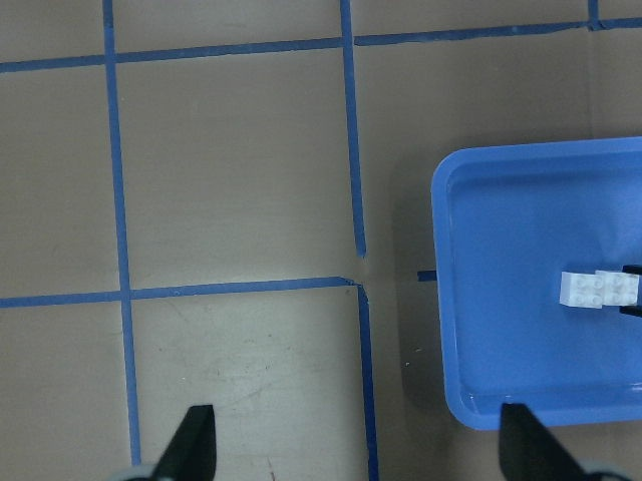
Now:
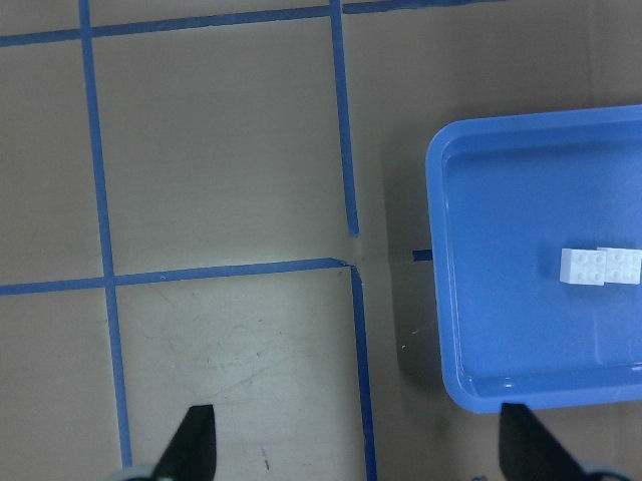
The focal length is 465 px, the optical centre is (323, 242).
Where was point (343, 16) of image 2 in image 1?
[355, 48]
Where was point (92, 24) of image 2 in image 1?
[117, 51]
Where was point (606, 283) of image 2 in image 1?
[604, 306]
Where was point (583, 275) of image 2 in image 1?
[581, 298]
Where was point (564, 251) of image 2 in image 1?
[563, 274]
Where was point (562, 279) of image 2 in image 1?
[561, 301]
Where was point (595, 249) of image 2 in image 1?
[593, 273]
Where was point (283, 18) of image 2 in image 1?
[297, 48]
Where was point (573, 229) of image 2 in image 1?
[572, 254]
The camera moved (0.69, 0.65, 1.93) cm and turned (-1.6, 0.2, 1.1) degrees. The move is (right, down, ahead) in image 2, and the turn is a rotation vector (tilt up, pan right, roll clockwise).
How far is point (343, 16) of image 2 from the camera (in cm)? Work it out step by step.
Match in image 1: (355, 48)
Lens distortion: small
With the camera's turn undone = (355, 48) rotated by (1.6, -0.2, -1.1) degrees = (350, 32)
Parallax in y = 32 - 16 = 16 px
Pixels from centre = 32 - 242 = -210 px
Depth = (focal length * move down - pixels from centre * move ahead) / parallax = (465 * 0.65 - (-210) * 1.93) / 16 = (302.25 - (-405.3)) / 16 = 707.55 / 16 = 44.2 cm
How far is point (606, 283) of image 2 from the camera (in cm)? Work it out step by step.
Match in image 1: (604, 306)
Lens distortion: small
With the camera's turn undone = (604, 306) rotated by (1.6, -0.2, -1.1) degrees = (602, 287)
Parallax in x = 602 - 606 = -4 px, too small to triangulate
Depth ≈ 44.7 cm
